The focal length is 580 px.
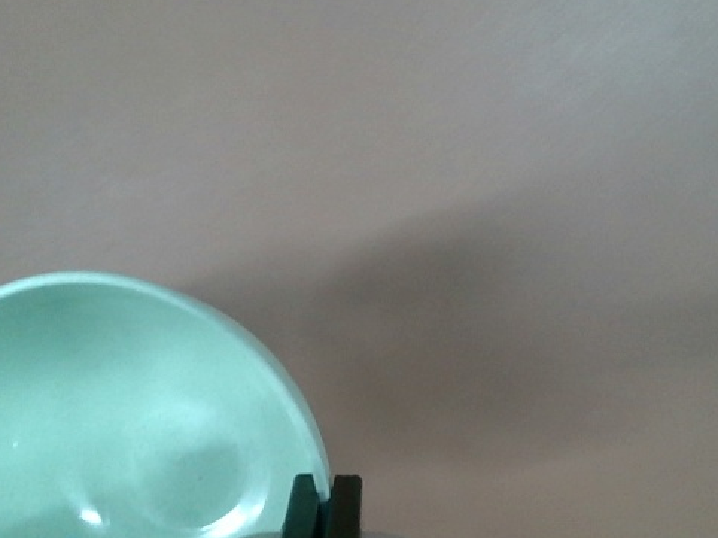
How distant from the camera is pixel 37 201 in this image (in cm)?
31.7

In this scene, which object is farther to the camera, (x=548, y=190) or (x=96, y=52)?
(x=96, y=52)

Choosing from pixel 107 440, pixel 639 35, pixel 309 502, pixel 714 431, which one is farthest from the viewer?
pixel 714 431

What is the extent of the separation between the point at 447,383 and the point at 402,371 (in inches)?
0.96

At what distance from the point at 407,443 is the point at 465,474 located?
0.036m

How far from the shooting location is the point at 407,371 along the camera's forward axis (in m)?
0.303

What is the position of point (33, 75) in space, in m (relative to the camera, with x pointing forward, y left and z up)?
(0.304, 0.169, 0.101)

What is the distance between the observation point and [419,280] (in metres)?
0.294

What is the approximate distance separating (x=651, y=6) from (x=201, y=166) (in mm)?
224

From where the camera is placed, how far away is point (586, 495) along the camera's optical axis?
0.986 ft

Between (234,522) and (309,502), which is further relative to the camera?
(234,522)

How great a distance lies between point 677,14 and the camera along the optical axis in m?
0.255

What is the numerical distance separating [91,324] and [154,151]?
0.150 meters

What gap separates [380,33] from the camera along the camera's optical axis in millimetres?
275

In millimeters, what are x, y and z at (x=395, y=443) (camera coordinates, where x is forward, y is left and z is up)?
(311, -20, -95)

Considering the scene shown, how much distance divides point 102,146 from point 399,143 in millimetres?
156

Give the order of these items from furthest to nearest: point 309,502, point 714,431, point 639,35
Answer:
point 714,431 > point 639,35 > point 309,502

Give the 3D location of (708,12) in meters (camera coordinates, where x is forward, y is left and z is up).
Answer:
(0.253, -0.153, 0.112)

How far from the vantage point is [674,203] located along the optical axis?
269mm

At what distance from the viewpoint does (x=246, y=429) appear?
0.620 feet

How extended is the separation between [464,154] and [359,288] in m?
0.085

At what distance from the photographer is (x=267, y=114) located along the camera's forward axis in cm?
29.0
